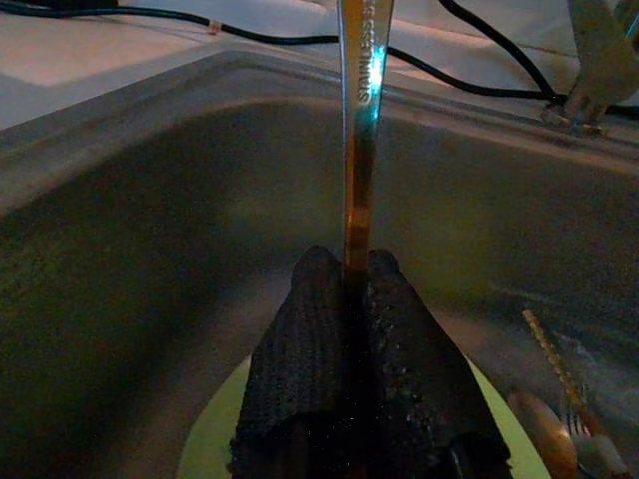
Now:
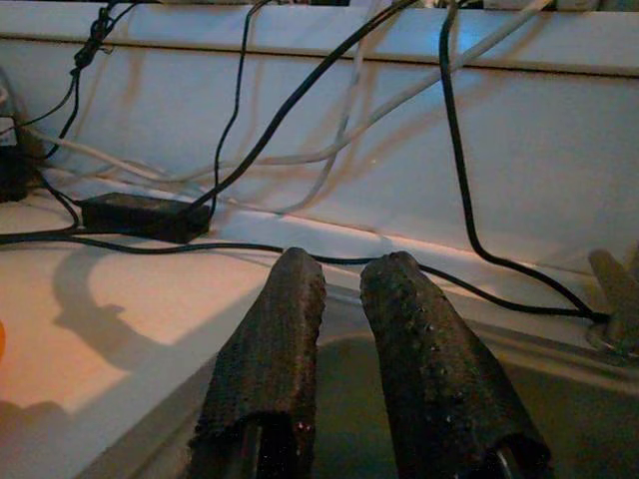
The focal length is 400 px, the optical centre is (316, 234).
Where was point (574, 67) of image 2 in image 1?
out of view
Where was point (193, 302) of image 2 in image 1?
[86, 59]
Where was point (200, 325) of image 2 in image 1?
[93, 77]
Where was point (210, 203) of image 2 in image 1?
out of view
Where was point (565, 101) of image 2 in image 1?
out of view
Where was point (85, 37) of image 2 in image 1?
out of view
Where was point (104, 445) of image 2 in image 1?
out of view
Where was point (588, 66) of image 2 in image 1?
out of view
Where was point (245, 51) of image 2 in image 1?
out of view
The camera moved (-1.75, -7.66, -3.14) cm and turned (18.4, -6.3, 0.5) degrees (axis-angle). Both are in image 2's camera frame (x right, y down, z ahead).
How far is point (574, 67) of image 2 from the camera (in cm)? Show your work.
In image 1: out of view, so can't triangulate
Estimated depth ≈ 29.4 cm
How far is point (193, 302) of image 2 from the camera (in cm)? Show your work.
In image 1: (86, 59)
Lens distortion: small
Without the rotation = (86, 59) rotated by (-18.4, 6.3, -0.5) degrees = (155, 204)
Disparity in y = 204 - 302 = -98 px
Pixels from centre = 204 - 234 = -30 px
Depth = (focal length · move down - pixels from centre · move ahead) / disparity = (400 · (-7.66) - (-30) · (-3.14)) / (-98) = (-3064 - 94.2) / (-98) = -3158.2 / (-98) = 32.2 cm
